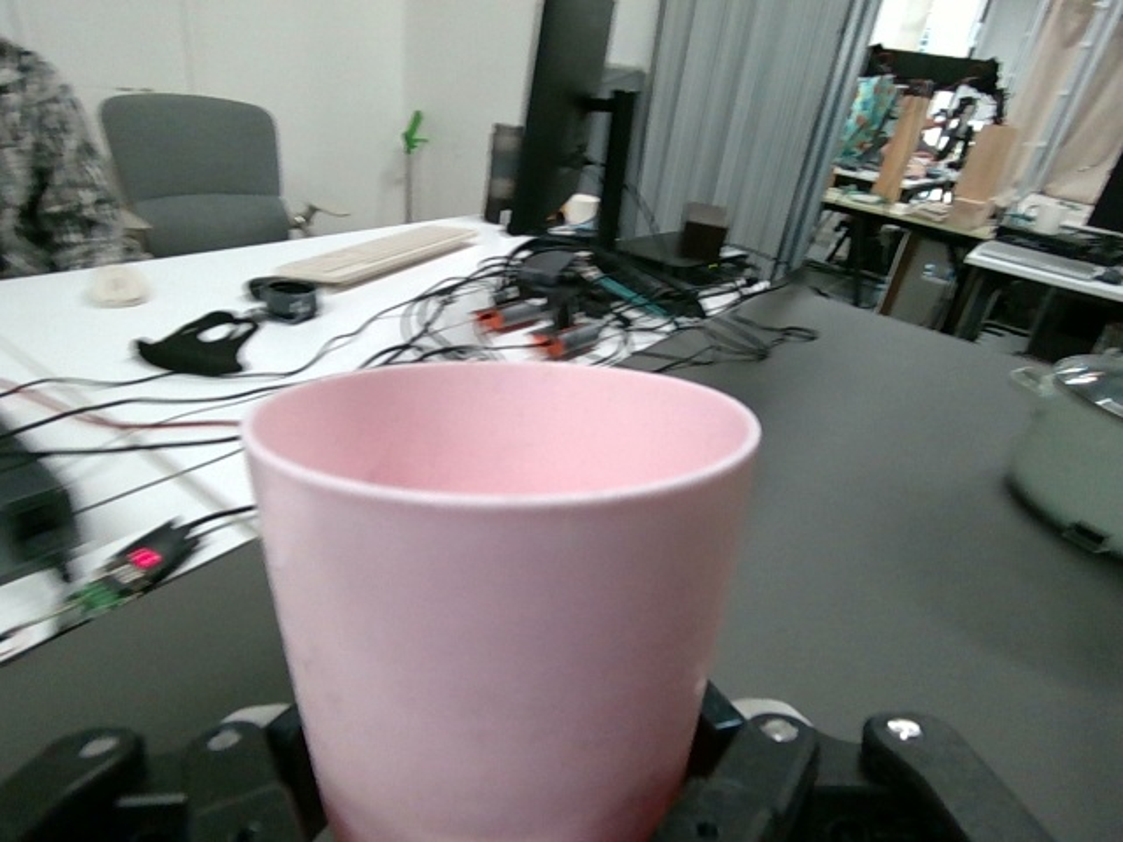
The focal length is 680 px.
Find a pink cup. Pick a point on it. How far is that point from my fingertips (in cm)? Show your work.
Where the fingertips would meet: pixel (524, 684), depth: about 16.4 cm
Pink cup: pixel (500, 539), depth: about 7.6 cm
Ahead = object depth - fingertip depth = 7.6 - 16.4 = -8.8 cm
Right of the fingertips: about 0.3 cm
Down from the fingertips: about -5.0 cm
Straight-line distance = sqrt(ahead^2 + right^2 + down^2) = sqrt((-8.8)^2 + 0.3^2 + (-5.0)^2) = 10.1 cm
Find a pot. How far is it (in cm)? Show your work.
Pixel: (1065, 469)
Edges: (1065, 360), (1065, 535)
Apparent size = 535 - 360 = 175 px
Actual size: about 18.4 cm
Distance = focal length * actual size / apparent size = 680 * 18.4 / 175 = 71.5 cm
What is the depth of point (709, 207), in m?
1.385
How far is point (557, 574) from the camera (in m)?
0.078
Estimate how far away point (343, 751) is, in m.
0.092
